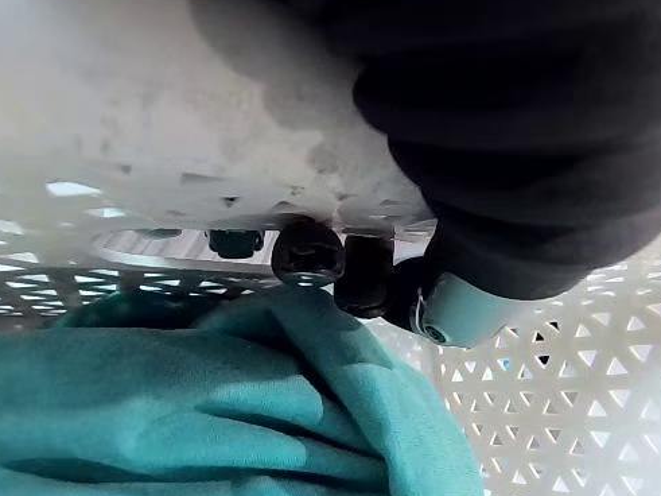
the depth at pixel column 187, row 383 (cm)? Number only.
9.3
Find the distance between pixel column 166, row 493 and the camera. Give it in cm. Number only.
8.7
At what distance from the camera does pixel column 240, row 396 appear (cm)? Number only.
9.5
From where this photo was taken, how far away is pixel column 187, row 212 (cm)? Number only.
8.8
